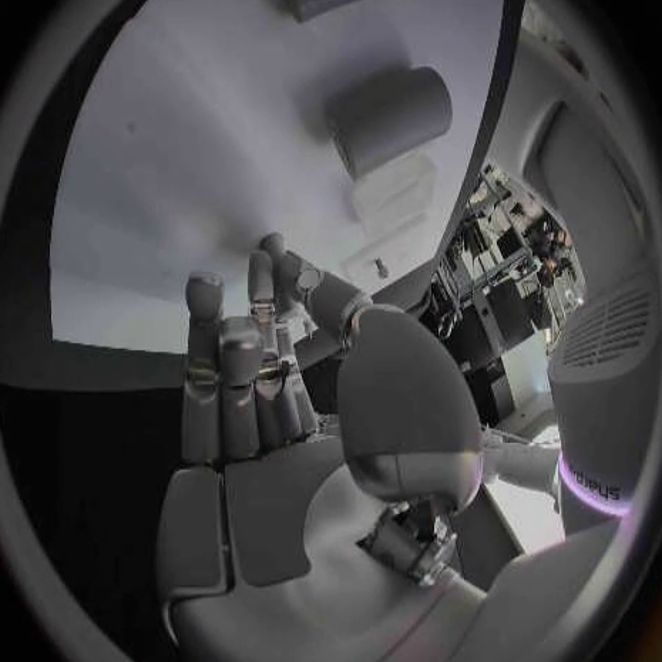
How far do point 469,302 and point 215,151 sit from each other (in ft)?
4.42

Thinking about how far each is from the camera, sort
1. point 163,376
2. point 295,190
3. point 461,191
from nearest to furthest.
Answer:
point 295,190 < point 461,191 < point 163,376

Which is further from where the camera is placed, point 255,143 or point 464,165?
point 464,165

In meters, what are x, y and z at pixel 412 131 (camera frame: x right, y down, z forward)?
(0.039, -0.075, 0.067)

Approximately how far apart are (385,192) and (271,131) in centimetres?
8.7

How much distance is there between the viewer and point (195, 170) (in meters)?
0.07

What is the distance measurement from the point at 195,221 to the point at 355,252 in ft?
0.51

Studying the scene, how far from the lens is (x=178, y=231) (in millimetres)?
90

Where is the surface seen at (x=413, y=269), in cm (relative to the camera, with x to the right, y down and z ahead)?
(15.7, -9.2, 33.7)

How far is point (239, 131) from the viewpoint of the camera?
0.07 meters

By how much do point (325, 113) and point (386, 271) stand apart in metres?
0.16

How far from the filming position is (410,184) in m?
0.12

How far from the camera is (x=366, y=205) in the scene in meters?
0.13

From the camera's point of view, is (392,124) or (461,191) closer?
(392,124)

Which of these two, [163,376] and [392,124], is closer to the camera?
[392,124]

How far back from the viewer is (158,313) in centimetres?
13.3

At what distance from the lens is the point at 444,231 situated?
0.25m

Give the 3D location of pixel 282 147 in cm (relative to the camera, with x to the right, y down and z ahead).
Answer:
(-2.5, -7.9, 8.2)

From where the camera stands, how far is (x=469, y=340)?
101.6 centimetres

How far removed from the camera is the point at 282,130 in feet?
0.24

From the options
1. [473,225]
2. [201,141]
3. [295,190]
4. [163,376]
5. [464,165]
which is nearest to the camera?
[201,141]

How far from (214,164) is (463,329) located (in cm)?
132.1
